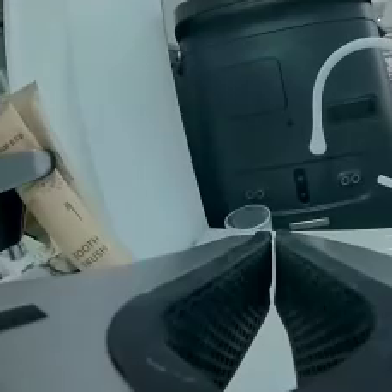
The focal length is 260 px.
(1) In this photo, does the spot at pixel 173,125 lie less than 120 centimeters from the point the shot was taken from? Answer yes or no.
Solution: Yes
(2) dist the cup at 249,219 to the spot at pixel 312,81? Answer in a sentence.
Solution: I'd say 32 centimeters.
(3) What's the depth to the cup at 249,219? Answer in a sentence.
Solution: It's roughly 47 centimeters from the lens.
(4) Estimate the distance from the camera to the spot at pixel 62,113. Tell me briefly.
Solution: Roughly 39 centimeters.
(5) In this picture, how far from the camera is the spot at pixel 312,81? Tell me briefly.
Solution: 48 centimeters.
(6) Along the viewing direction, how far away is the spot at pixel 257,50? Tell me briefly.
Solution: Around 49 centimeters.
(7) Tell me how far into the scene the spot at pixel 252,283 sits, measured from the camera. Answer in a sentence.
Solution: The spot at pixel 252,283 sits about 11 centimeters away.
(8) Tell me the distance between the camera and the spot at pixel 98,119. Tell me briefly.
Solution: Roughly 43 centimeters.
